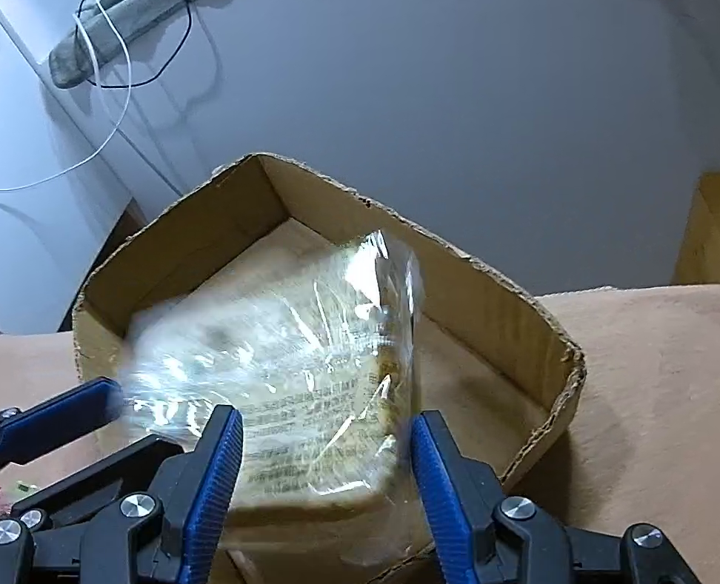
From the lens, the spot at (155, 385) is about 0.142 meters away.
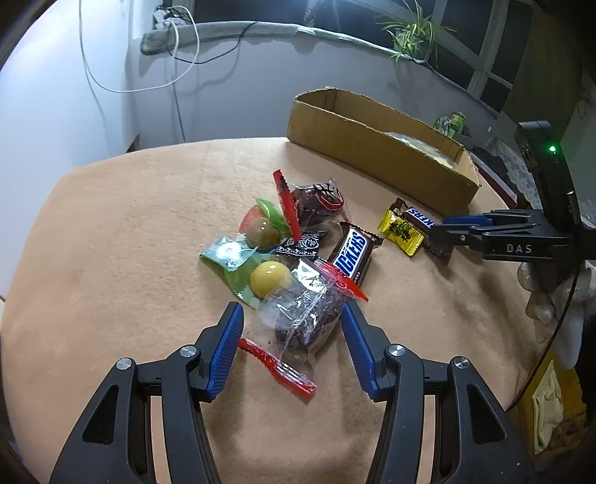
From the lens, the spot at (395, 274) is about 0.181 meters away.
